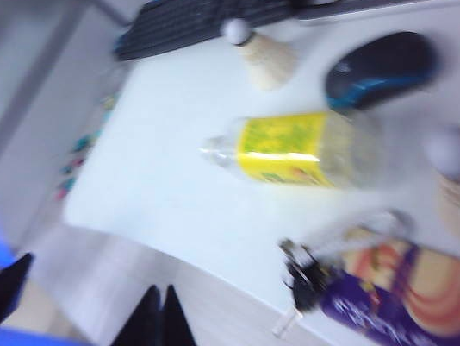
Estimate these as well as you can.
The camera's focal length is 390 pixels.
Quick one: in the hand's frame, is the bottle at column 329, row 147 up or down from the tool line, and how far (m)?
down: 0.079 meters
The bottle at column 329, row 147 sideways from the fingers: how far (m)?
right: 0.101 meters
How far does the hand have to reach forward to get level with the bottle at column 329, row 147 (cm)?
18.8 centimeters
